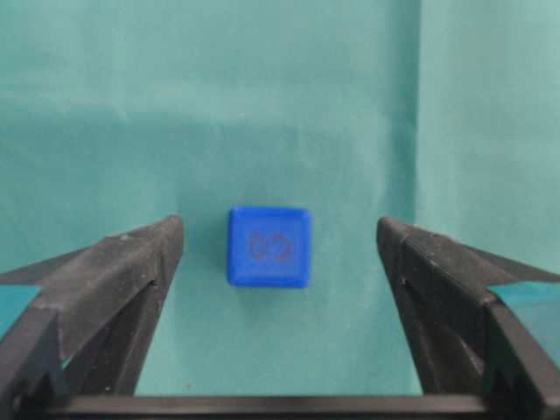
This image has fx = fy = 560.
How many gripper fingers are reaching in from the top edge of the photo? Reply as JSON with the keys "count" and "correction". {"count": 0, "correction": "No gripper fingers come from the top edge; the two dark fingers reach in from the lower left and lower right."}
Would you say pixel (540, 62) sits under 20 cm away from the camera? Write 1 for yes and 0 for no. 0
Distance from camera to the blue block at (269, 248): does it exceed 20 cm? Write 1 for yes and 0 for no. 1
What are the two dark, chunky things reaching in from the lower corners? Gripper fingers
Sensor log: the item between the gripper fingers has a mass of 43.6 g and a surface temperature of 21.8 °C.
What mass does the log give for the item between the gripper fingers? The log gives its mass as 43.6 g.
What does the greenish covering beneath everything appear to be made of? Fabric or cloth
